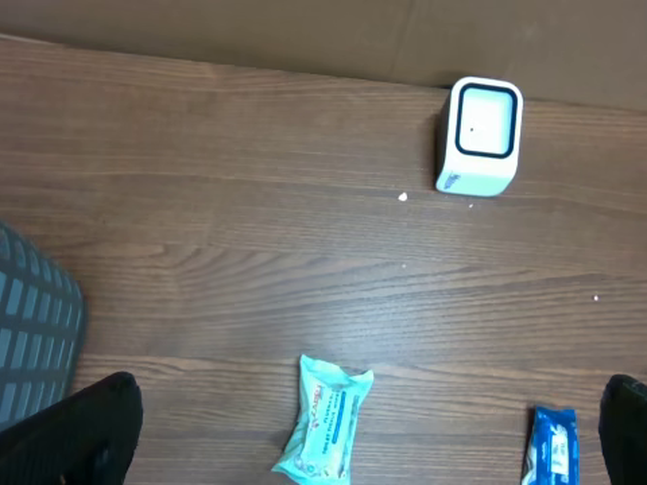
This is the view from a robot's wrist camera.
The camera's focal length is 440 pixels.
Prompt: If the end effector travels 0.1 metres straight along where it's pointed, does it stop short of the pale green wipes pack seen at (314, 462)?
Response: yes

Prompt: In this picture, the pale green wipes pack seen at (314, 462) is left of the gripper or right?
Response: left

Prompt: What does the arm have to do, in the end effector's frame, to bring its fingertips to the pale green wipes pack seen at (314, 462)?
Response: left by 0.048 metres, down by 0.300 metres, forward by 0.212 metres

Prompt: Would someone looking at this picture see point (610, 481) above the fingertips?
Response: no

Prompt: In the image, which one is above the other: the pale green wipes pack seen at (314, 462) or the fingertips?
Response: the fingertips

